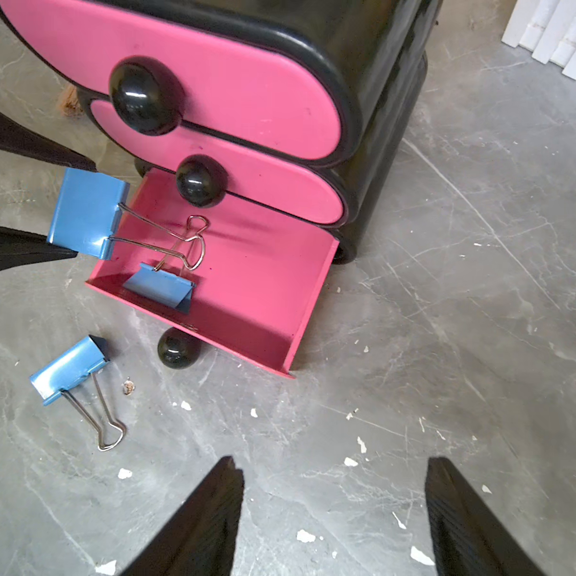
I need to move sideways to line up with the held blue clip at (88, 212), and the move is 15 centimeters to the left.
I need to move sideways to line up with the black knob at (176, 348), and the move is 11 centimeters to the left.
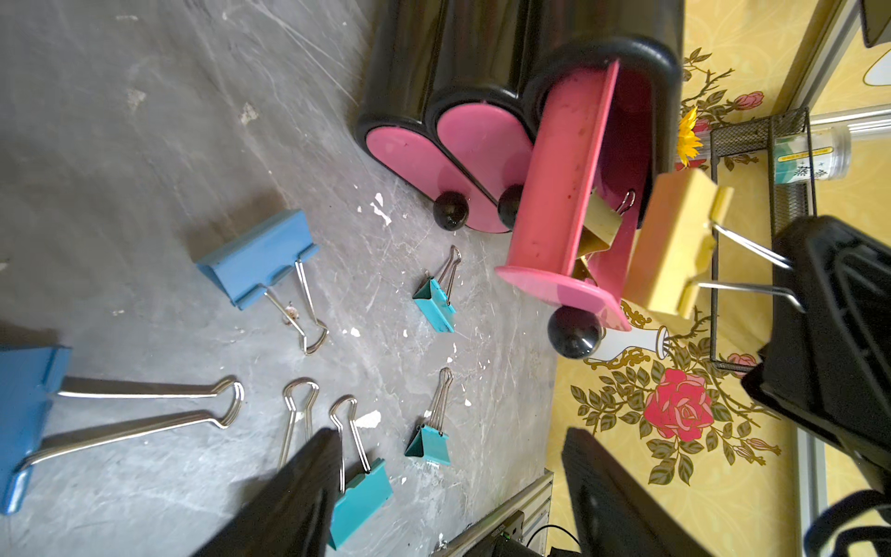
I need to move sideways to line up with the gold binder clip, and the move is 9 centimeters to the right.
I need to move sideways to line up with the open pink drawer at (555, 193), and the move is 4 centimeters to the right.
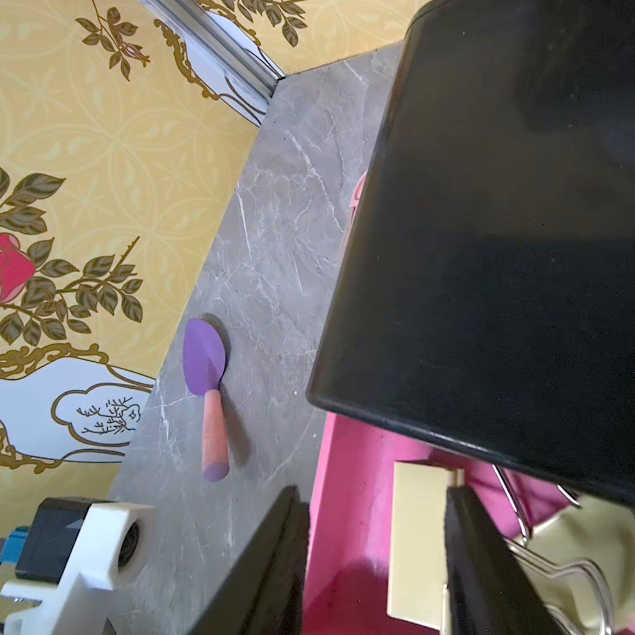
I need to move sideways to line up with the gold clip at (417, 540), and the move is 2 centimeters to the right.
